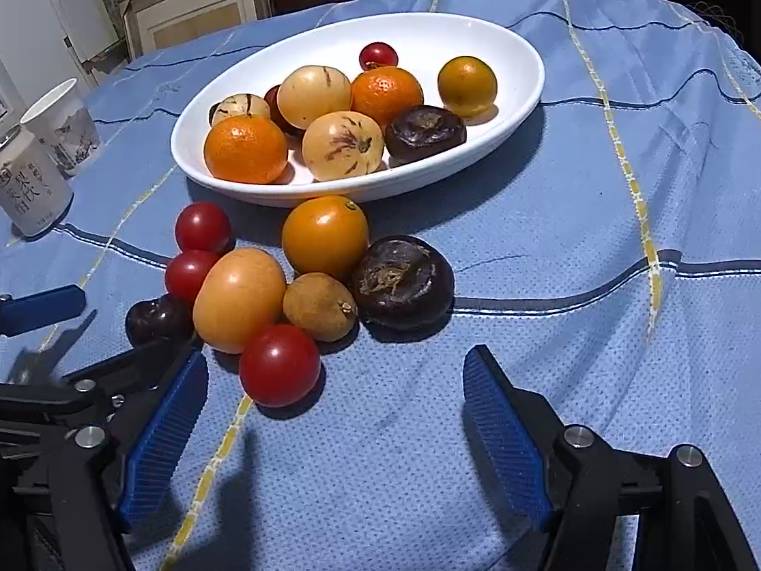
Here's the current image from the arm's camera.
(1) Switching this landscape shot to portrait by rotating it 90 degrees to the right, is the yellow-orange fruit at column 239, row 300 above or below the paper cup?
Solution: Below
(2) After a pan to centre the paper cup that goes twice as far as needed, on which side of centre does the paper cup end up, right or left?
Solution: Right
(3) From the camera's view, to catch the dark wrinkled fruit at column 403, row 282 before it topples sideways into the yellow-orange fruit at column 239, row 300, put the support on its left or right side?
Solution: Left
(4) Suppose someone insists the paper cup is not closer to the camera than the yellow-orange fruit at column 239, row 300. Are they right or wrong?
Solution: Right
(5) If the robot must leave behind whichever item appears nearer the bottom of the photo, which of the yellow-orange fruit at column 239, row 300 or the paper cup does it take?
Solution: The paper cup
